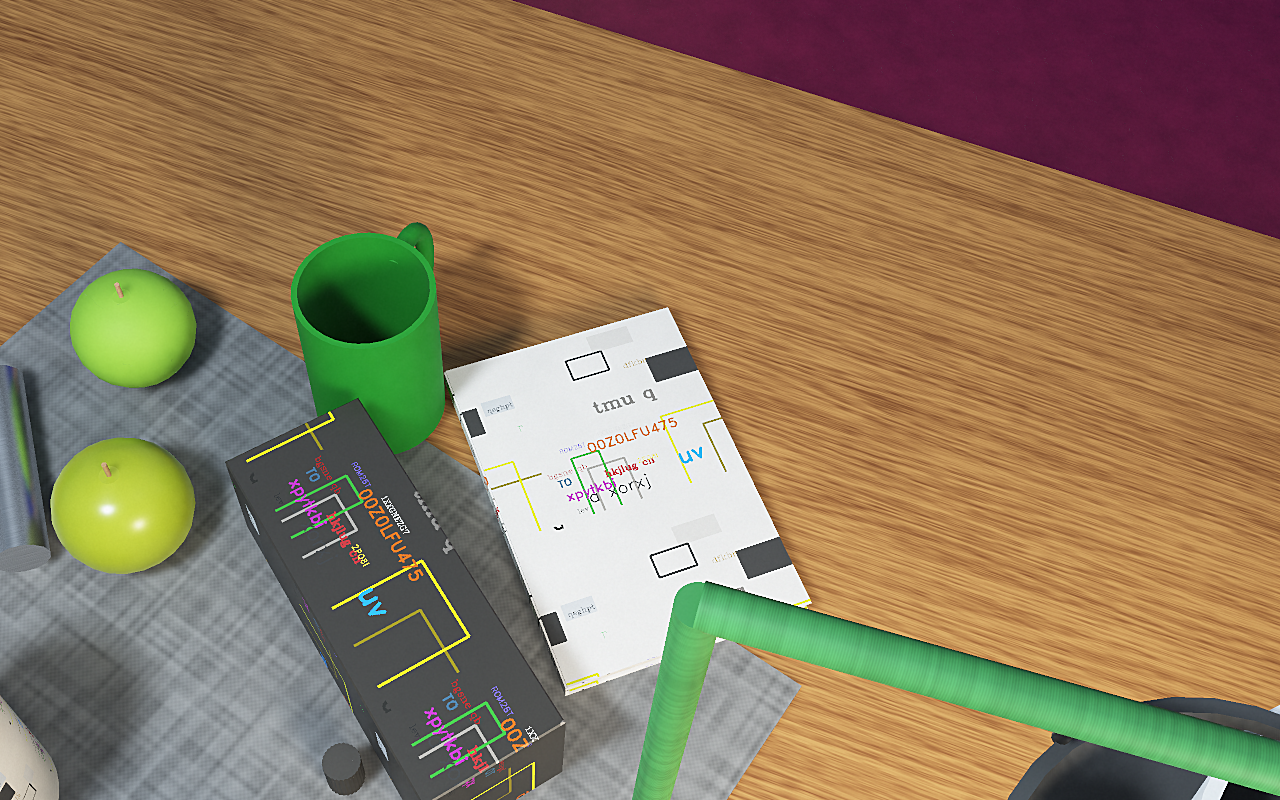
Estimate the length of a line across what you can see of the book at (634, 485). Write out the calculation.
Physical span ≈ 13.4 cm
Edge pixels: (504, 536), (735, 447)
Span in the image = √((735 − 504)² + (536 − 447)²) = 248 px
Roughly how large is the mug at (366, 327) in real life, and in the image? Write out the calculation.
Physical span ≈ 9.5 cm
Edge pixels: (359, 233), (373, 421)
Span in the image = √((373 − 359)² + (421 − 233)²) = 189 px
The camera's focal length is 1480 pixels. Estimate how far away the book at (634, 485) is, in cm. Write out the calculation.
Depth = focal length × physical span / span in the image = 1480 × 13.4 / 248 = 80.0 cm
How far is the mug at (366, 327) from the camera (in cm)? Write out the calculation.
Depth = focal length × physical span / span in the image = 1480 × 9.5 / 189 = 74.4 cm
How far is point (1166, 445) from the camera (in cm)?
83.5
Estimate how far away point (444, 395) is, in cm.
80.7
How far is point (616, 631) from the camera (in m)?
0.74
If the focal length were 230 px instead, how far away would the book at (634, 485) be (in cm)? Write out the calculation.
Depth = focal length × physical span / span in the image = 230 × 13.4 / 248 = 12.4 cm
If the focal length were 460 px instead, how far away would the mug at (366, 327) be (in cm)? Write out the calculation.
Depth = focal length × physical span / span in the image = 460 × 9.5 / 189 = 23.1 cm
